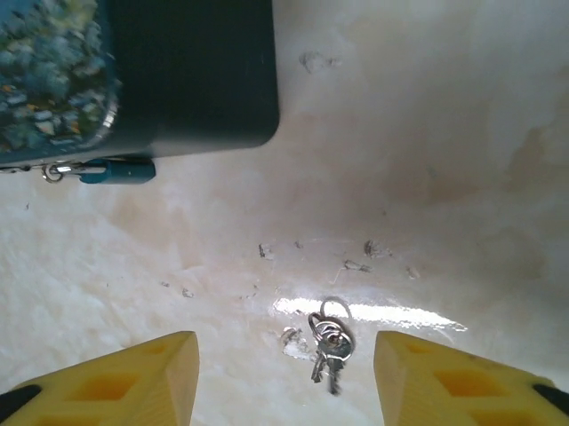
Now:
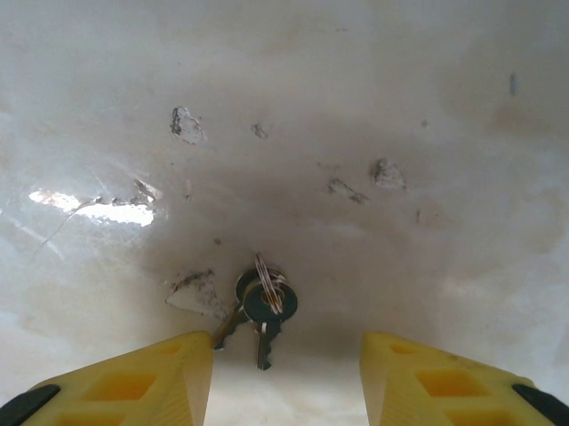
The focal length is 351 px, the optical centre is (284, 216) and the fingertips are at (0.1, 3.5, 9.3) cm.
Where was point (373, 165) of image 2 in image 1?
[365, 246]
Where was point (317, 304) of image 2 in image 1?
[367, 343]
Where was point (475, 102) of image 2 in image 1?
[411, 190]
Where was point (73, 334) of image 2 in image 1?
[245, 376]
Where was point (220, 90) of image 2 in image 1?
[275, 230]
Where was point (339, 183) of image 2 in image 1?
[349, 262]
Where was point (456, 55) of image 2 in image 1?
[385, 170]
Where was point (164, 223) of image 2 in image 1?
[270, 304]
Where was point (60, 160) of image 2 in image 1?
[224, 281]
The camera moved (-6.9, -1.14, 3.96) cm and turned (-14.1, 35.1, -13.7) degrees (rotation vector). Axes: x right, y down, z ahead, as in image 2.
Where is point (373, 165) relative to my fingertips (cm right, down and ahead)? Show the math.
Match in image 1: (365, 246)
Lens distortion: small
Corrected for the turn = (365, 246) rotated by (14.1, -35.1, 13.7) degrees = (143, 148)
Shift in x = 143 − 373 = -230 px
Pixels from centre = 143 − 284 = -141 px
Depth = (focal length × move right − pixels from centre × move ahead) / shift = (351 × (-6.9) − (-141) × 3.96) / (-230) = (-2421.9 − (-558.36)) / (-230) = -1863.54 / (-230) = 8.1 cm
Right of the camera = (x − centre x) × depth / focal length = (373 − 284) × 8.1 / 351 = 2.1 cm
Down from the camera = (y − centre y) × depth / focal length = (165 − 216) × 8.1 / 351 = -1.2 cm
Offset = (right, down, depth) − fingertips = (2.1, -1.2, 8.1) − (0.1, 3.5, 9.3) = (2.0, -4.7, -1.2) cm
Between the fingers? no
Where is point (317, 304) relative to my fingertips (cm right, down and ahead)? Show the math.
Match in image 1: (367, 343)
Lens distortion: small
Corrected for the turn = (367, 343) rotated by (14.1, -35.1, 13.7) degrees = (123, 244)
Shift in x = 123 − 317 = -194 px
Pixels from centre = 123 − 284 = -161 px
Depth = (focal length × move right − pixels from centre × move ahead) / shift = (351 × (-6.9) − (-161) × 3.96) / (-194) = (-2421.9 − (-637.56)) / (-194) = -1784.34 / (-194) = 9.2 cm
Right of the camera = (x − centre x) × depth / focal length = (317 − 284) × 9.2 / 351 = 0.9 cm
Down from the camera = (y − centre y) × depth / focal length = (304 − 216) × 9.2 / 351 = 2.3 cm
Offset = (right, down, depth) − fingertips = (0.9, 2.3, 9.2) − (0.1, 3.5, 9.3) = (0.8, -1.2, -0.1) cm
Between the fingers? maybe
